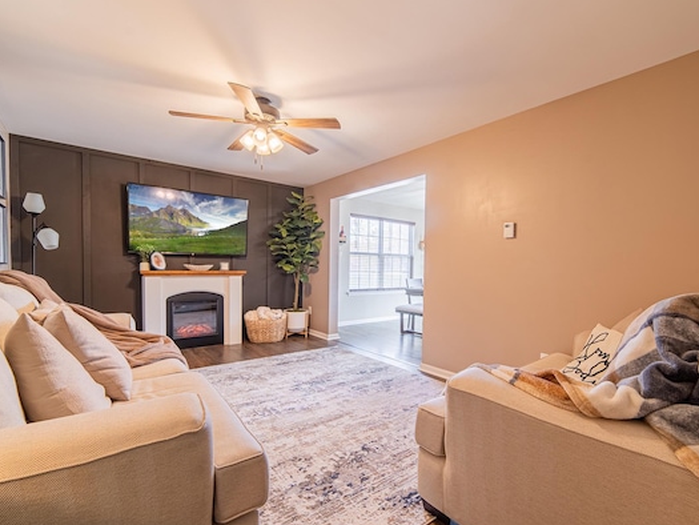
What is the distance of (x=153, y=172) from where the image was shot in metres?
4.05

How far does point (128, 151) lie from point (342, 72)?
2984mm

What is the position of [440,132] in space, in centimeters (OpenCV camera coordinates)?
(84, -119, 293)

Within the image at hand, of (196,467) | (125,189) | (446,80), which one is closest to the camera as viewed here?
(196,467)

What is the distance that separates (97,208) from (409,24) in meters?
3.91

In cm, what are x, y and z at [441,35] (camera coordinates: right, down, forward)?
(49, -120, 169)

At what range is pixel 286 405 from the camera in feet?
7.88

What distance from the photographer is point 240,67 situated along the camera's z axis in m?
2.01

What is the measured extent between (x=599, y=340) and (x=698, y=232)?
84 centimetres

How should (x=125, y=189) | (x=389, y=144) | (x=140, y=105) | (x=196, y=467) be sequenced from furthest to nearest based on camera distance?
(x=125, y=189) > (x=389, y=144) > (x=140, y=105) > (x=196, y=467)

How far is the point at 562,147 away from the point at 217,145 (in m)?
3.18

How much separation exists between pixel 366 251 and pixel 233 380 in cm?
369

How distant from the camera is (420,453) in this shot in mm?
1371

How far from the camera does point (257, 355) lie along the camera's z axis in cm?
379

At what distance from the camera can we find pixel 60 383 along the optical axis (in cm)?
105

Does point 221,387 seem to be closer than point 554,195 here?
No

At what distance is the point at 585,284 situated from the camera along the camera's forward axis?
2.17 m

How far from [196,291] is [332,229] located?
200 centimetres

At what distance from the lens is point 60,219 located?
3563mm

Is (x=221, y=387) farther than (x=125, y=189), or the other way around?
(x=125, y=189)

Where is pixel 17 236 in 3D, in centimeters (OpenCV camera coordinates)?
(-342, -27, 337)

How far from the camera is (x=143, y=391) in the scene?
5.03 feet

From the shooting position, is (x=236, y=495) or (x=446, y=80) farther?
(x=446, y=80)
